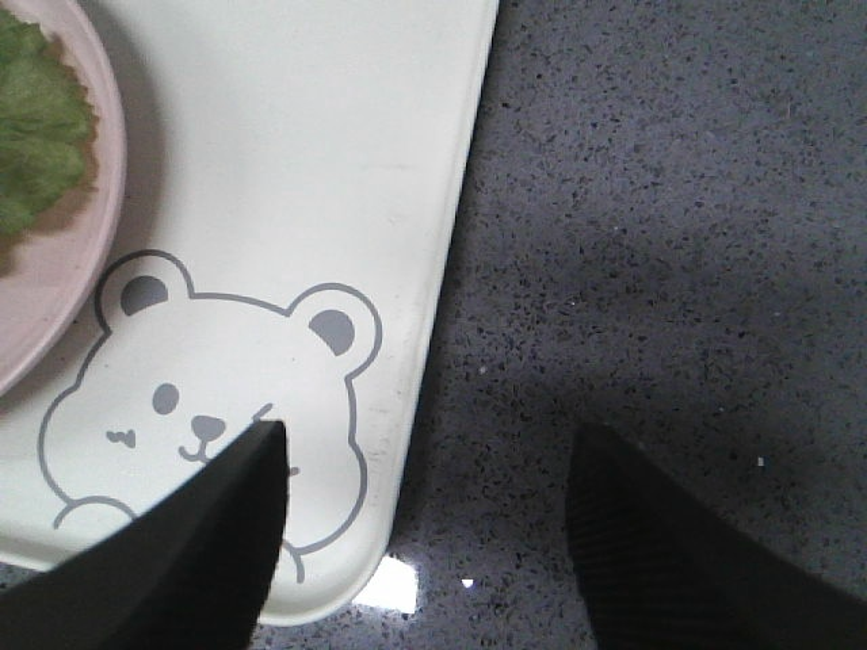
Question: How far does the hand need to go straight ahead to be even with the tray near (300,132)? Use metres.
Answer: about 0.156 m

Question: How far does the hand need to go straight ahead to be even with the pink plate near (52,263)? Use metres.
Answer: about 0.108 m

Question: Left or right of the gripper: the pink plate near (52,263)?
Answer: left

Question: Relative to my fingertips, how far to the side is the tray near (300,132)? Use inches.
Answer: left: 1.9 in

